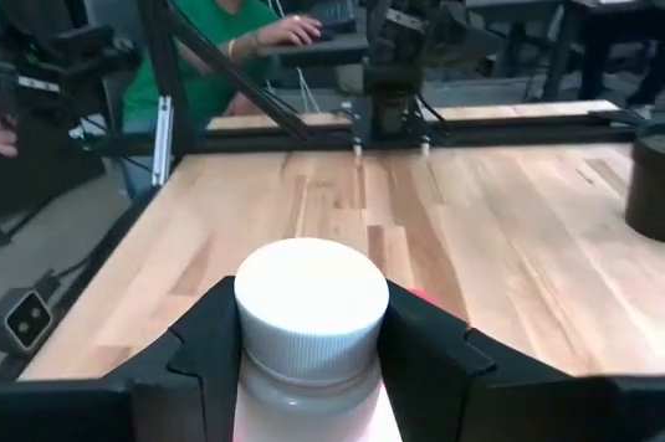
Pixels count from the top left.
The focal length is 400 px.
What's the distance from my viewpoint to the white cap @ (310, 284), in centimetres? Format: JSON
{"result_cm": 9.0}
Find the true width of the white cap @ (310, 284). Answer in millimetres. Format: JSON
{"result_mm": 30}
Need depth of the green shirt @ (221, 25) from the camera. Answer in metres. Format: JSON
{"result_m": 1.175}
